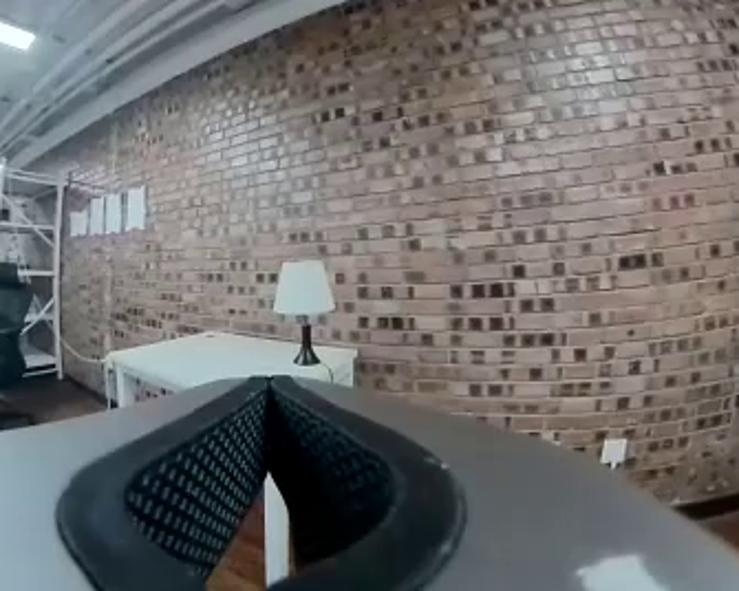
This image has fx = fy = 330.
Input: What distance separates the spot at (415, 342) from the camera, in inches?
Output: 53.3 in
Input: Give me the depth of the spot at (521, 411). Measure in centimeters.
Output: 126.4 cm
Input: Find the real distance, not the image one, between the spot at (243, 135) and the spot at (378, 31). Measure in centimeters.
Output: 84.6 cm
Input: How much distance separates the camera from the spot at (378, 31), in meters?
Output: 1.225 m
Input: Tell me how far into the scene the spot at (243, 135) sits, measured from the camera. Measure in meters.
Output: 1.478 m
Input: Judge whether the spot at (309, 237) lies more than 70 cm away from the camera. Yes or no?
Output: yes
